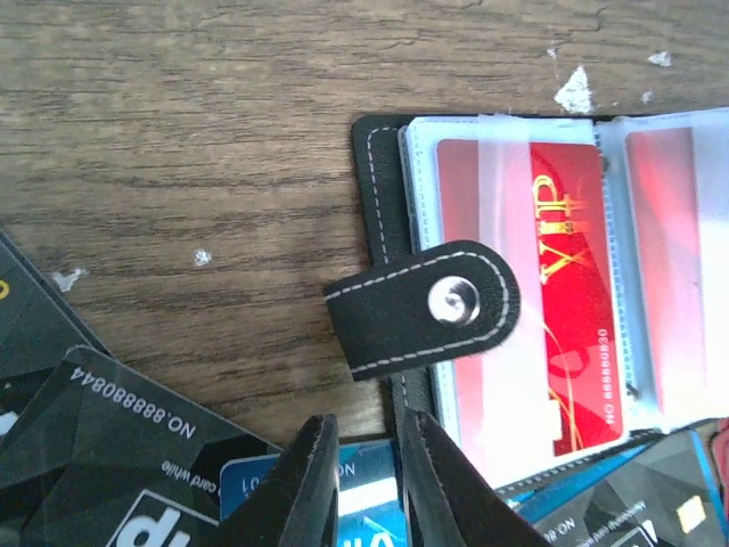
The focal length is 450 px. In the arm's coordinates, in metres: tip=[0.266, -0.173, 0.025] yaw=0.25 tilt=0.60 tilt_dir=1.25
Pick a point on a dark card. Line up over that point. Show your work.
Dark card: at (39, 325)
Spot straight below the gripper: (348, 420)
Offset right in the image ≈ -0.066 m
Offset up in the image ≈ 0.026 m
Image right, in the arm's axes = (cos(yaw), sin(yaw)) = (cos(0.25), sin(0.25)) = (0.969, 0.247)
Image up, in the arm's axes = (-sin(yaw), cos(yaw)) = (-0.247, 0.969)
Move = offset right × image right + offset up × image up = -0.066 × (0.969, 0.247) + 0.026 × (-0.247, 0.969) = (-0.070, 0.009) m
Target = tip + move = (0.266, -0.173) + (-0.070, 0.009) = (0.196, -0.164) m
Length of the move = √((-0.070)² + 0.009²) = 0.071 m
Already lined up (within 0.02 m)? 0.071 ≥ 0.02, so no
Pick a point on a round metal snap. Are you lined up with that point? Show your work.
Round metal snap: at (453, 302)
Spot straight below the gripper: (348, 420)
Offset right in the image ≈ 0.011 m
Offset up in the image ≈ 0.029 m
Image right, in the arm's axes = (cos(yaw), sin(yaw)) = (cos(0.25), sin(0.25)) = (0.969, 0.247)
Image up, in the arm's axes = (-sin(yaw), cos(yaw)) = (-0.247, 0.969)
Move = offset right × image right + offset up × image up = 0.011 × (0.969, 0.247) + 0.029 × (-0.247, 0.969) = (0.003, 0.031) m
Target = tip + move = (0.266, -0.173) + (0.003, 0.031) = (0.269, -0.142) m
Length of the move = √(0.003² + 0.031²) = 0.031 m
Lined up (within 0.02 m)? 0.031 ≥ 0.02, so no
